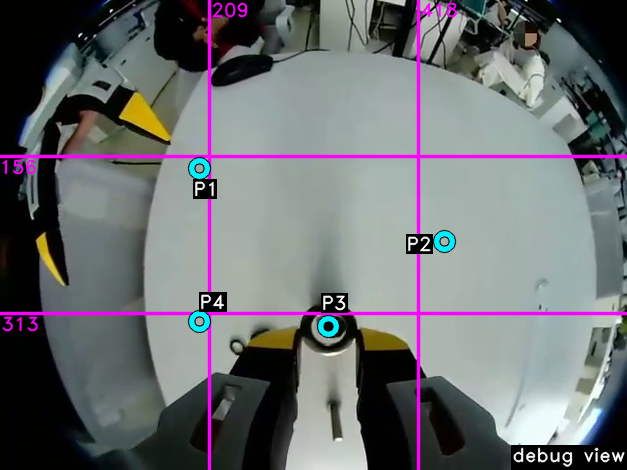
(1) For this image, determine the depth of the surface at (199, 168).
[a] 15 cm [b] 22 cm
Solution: [b] 22 cm
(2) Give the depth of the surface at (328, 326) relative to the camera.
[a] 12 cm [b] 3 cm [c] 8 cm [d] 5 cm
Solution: [a] 12 cm
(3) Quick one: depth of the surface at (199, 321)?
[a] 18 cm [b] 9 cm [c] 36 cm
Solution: [a] 18 cm
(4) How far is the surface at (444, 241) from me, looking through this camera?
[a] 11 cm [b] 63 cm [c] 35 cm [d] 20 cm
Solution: [d] 20 cm
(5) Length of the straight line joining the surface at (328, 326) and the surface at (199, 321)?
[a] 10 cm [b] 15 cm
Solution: [b] 15 cm
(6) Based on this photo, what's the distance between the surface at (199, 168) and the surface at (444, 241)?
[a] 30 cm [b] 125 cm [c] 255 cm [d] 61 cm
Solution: [a] 30 cm
